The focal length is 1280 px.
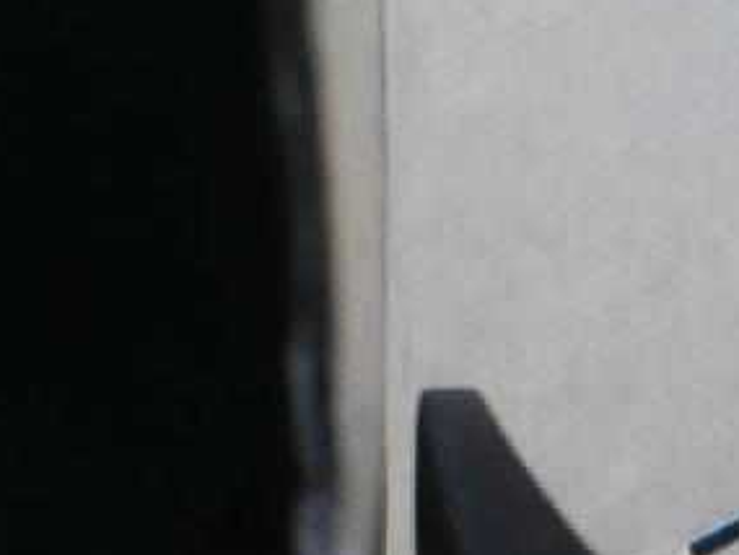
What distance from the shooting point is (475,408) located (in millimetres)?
113

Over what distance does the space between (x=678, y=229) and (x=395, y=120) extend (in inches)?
2.27

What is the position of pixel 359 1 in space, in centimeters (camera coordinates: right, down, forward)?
(-0.1, -3.1, 14.3)

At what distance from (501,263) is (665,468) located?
0.06 m

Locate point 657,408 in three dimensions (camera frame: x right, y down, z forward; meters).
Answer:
(0.045, 0.020, 0.202)

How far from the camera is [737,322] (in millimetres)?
207

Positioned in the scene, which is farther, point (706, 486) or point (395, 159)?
point (706, 486)

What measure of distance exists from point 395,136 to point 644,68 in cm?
4.3

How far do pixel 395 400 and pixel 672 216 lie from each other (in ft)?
0.17

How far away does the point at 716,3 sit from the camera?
18.3 cm

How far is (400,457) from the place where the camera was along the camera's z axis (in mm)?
173

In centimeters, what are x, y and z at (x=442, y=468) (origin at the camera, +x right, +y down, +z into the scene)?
(0.6, 1.5, 10.1)

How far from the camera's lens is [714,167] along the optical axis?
193 millimetres

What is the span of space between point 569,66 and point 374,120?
3.6 cm

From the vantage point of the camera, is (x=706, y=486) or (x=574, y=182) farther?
(x=706, y=486)

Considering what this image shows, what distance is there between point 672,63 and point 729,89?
1.4cm

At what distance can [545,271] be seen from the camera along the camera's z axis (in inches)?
7.06

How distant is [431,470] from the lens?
0.10m

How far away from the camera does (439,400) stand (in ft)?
0.38

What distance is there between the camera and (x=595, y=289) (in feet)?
0.61

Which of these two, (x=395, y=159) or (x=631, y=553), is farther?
(x=631, y=553)
